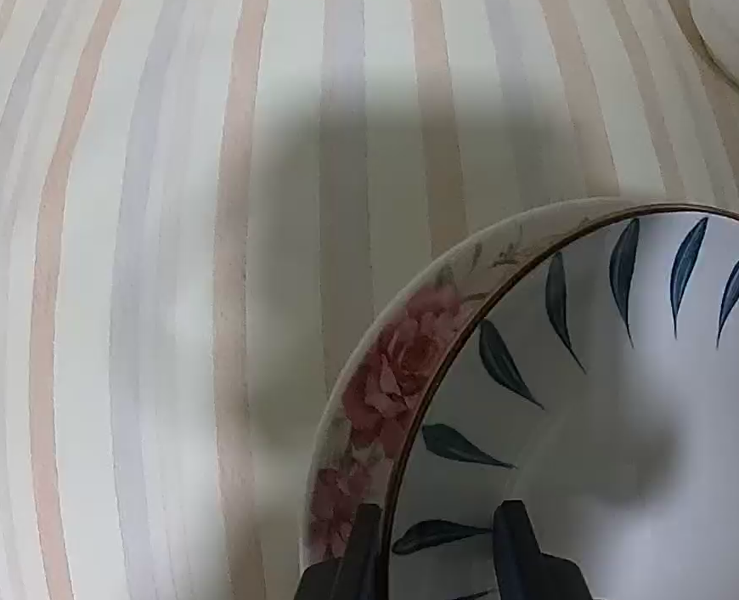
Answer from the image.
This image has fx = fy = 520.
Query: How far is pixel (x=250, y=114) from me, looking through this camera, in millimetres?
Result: Close to 196mm.
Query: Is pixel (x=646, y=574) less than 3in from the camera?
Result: No.
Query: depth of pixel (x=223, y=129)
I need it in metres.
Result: Estimated at 0.194m.
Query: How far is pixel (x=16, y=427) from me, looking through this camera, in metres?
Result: Looks like 0.166m.
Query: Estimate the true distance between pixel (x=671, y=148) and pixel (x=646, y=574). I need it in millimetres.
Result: 174mm
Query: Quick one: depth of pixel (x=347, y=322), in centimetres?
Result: It's roughly 17.4cm from the lens.
